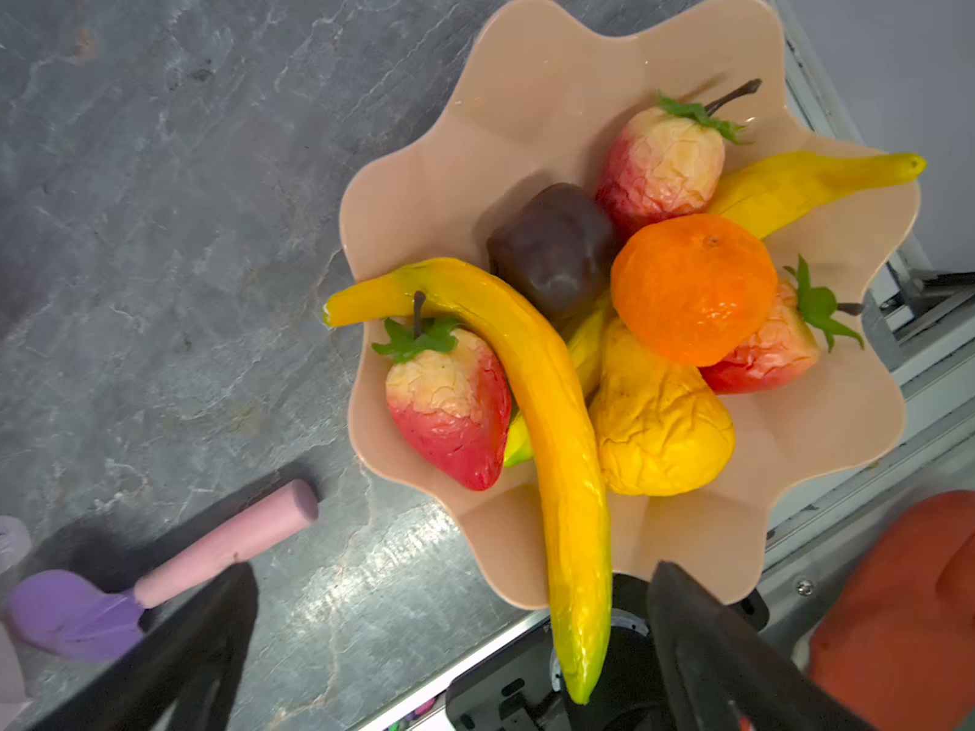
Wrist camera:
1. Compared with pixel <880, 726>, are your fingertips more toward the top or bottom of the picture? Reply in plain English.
The fingertips are nearer the top of the picture than pixel <880, 726>.
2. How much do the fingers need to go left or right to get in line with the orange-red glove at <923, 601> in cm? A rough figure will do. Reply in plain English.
27 centimetres right or so.
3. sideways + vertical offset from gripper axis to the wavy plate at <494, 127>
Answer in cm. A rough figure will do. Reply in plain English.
Shift 2 centimetres right and 9 centimetres up.
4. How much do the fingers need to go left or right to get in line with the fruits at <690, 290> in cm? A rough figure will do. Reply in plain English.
9 centimetres right or so.
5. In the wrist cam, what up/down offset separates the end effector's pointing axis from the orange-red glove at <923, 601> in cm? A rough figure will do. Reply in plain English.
Nudge it 13 centimetres down.
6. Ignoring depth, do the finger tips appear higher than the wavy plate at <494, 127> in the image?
No.
